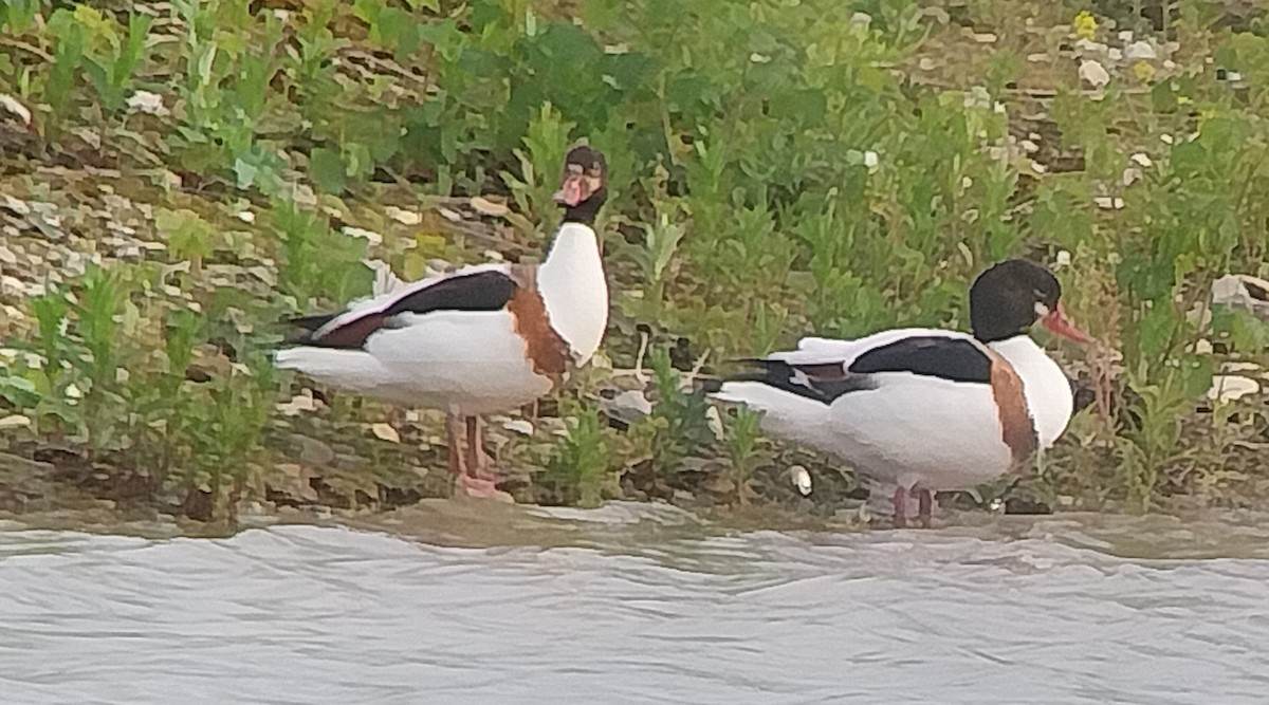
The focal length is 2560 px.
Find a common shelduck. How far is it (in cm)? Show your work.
Location: (926, 392)
Edges: (764, 427), (1089, 338)
Size in the image = √((1089 − 764)² + (427 − 338)²) = 337 px
Physical size ≈ 41.0 cm
Distance = focal length × physical size / size in the image = 2560 × 41.0 / 337 = 311.5 cm
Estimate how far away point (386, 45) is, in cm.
319.3
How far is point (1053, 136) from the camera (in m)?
3.244
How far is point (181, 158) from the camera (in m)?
3.147
